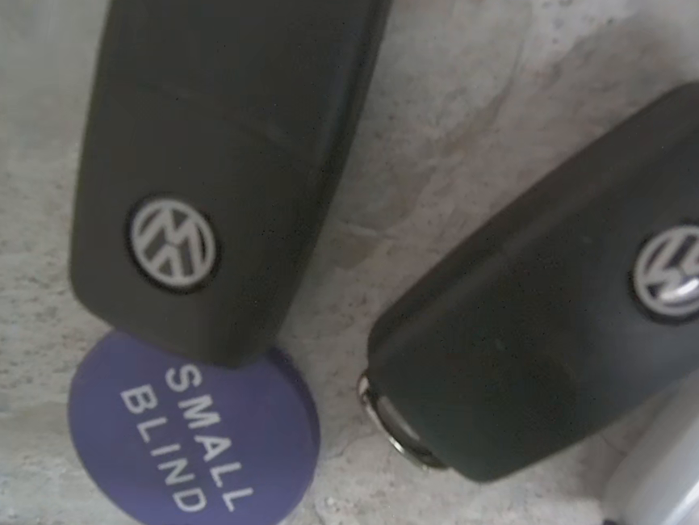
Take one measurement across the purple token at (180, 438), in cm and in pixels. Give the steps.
Real size ≈ 4.5 cm
Edge pixels: (69, 426), (316, 454)
Size in pixels = sqrt((316 - 69)^2 + (454 - 426)^2) = 249 px
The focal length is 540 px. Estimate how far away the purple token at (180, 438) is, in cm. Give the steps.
Distance from the camera = focal length * real size / size in pixels = 540 * 4.5 / 249 = 9.8 cm
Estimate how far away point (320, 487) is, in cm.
10.5
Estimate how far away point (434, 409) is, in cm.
8.2
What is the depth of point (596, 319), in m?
0.074
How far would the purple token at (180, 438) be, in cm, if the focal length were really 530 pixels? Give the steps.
Distance from the camera = focal length * real size / size in pixels = 530 * 4.5 / 249 = 9.6 cm
